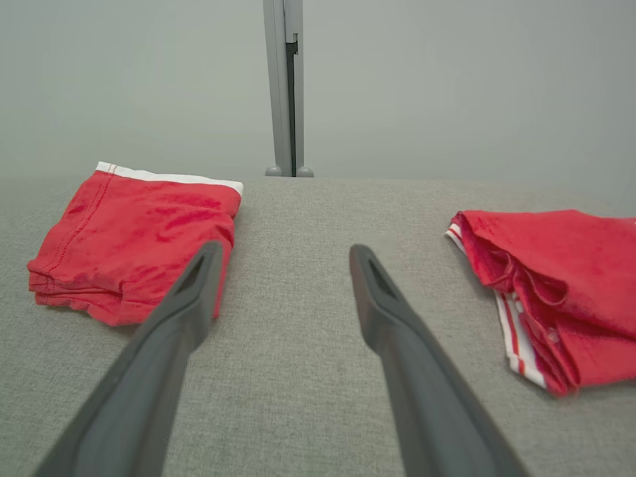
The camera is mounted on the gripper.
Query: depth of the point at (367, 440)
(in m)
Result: 0.173 m
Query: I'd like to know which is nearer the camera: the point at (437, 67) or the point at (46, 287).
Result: the point at (46, 287)
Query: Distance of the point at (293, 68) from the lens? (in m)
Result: 0.604 m
